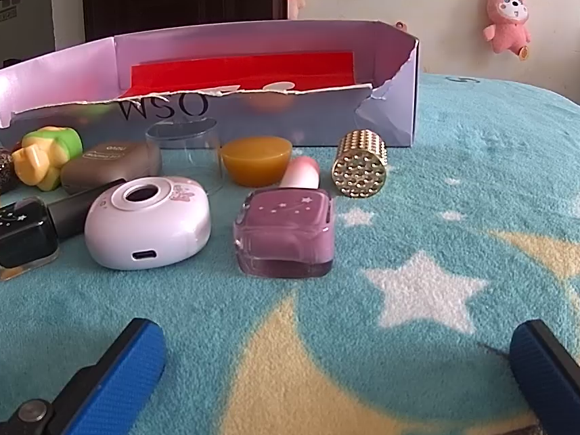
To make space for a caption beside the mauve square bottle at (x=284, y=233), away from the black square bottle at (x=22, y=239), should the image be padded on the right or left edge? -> right
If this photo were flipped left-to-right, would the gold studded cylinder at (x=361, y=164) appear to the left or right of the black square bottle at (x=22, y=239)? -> left
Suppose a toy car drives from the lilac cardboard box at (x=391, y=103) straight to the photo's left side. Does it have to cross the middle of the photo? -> yes
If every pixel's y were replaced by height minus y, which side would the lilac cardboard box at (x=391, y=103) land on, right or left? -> right
